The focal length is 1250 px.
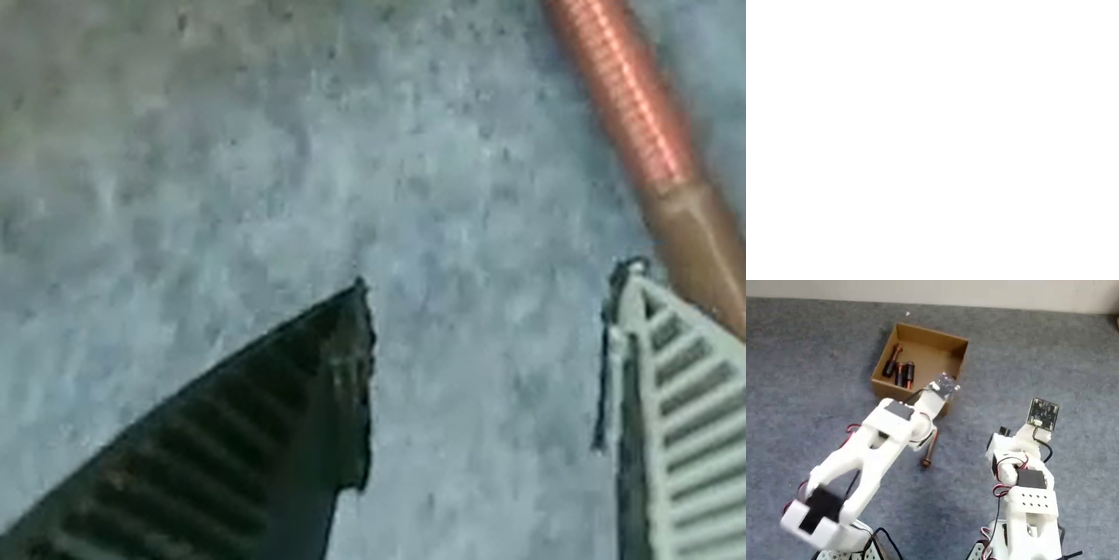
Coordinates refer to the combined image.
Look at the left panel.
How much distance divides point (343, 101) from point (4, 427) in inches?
2.53

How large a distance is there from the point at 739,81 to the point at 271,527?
0.261 ft

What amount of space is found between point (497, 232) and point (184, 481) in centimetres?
6.3

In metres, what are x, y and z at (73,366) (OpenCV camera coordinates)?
(-0.039, 0.011, 0.171)

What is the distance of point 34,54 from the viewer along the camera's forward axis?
16.2 cm

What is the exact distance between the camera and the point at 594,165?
0.151 metres

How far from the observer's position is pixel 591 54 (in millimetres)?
142

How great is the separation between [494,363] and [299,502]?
0.179 feet

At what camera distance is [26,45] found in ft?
0.530

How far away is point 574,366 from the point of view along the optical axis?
0.158m

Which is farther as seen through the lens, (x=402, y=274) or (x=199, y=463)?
(x=402, y=274)

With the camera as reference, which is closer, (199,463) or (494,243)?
(199,463)

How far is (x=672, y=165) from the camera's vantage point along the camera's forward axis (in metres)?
0.142

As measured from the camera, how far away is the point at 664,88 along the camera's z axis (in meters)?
0.143

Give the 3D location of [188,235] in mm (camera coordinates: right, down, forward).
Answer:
(-24, -6, 164)

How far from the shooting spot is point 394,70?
153 mm

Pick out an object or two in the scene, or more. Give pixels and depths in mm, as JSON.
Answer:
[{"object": "loose bolt", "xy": [655, 165], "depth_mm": 143}]

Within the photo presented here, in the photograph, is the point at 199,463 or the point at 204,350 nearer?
the point at 199,463
